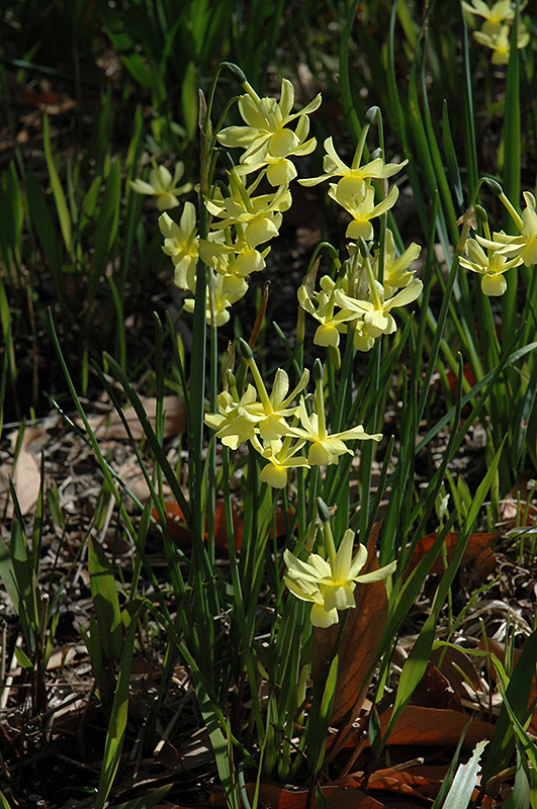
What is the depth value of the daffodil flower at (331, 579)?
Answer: approx. 19.6 inches
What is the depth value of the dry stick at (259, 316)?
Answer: approx. 21.9 inches
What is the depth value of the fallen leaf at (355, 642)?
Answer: approx. 23.2 inches
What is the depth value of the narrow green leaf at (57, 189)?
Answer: approx. 35.5 inches
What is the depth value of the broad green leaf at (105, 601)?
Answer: approx. 24.1 inches
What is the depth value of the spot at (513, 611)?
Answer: approx. 26.5 inches
